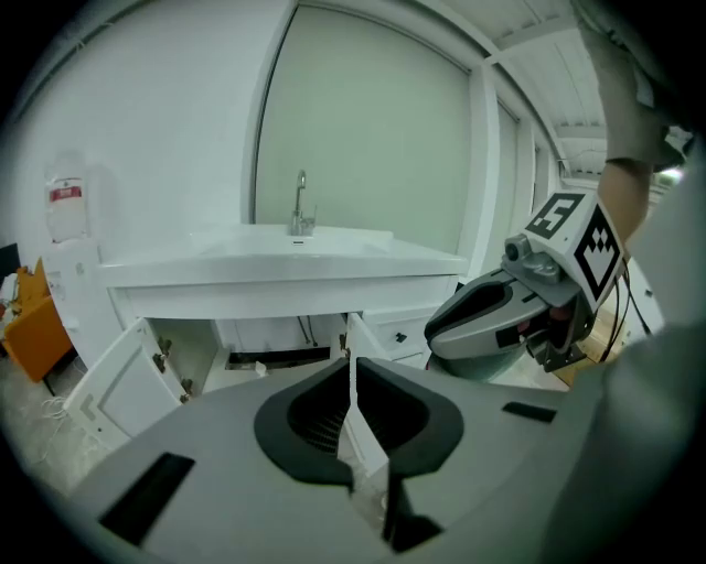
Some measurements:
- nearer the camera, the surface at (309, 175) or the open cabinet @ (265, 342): surface at (309, 175)
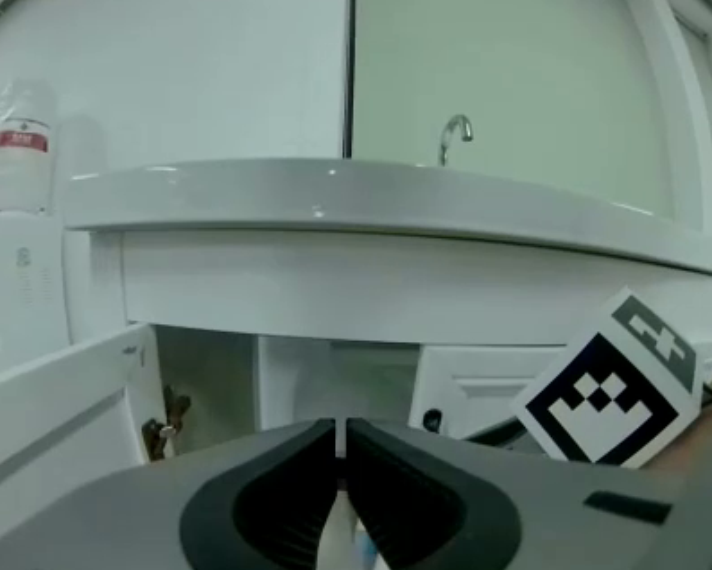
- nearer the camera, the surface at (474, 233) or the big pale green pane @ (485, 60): surface at (474, 233)
